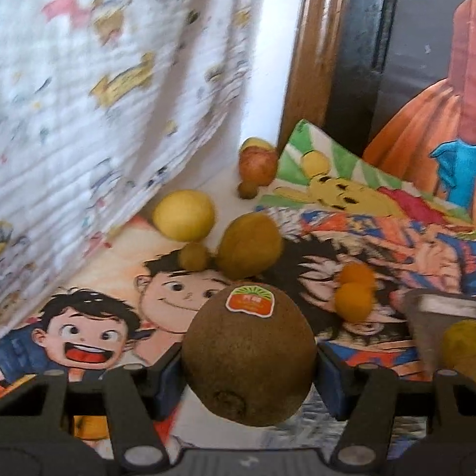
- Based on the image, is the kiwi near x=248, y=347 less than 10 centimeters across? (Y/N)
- Y
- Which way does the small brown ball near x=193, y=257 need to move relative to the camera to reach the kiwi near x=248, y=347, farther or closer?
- closer
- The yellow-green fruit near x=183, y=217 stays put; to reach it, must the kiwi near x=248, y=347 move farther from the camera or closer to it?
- farther
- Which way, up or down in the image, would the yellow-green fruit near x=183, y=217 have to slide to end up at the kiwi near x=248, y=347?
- down
